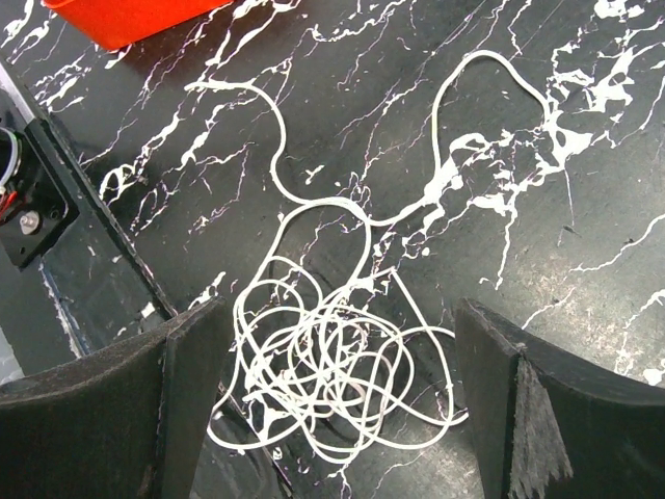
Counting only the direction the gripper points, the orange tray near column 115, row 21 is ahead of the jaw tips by 29.4 centimeters.
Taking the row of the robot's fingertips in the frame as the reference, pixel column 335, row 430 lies below it.
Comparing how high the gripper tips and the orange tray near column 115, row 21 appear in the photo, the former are lower.
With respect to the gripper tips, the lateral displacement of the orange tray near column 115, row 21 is 18.8 centimeters to the left.
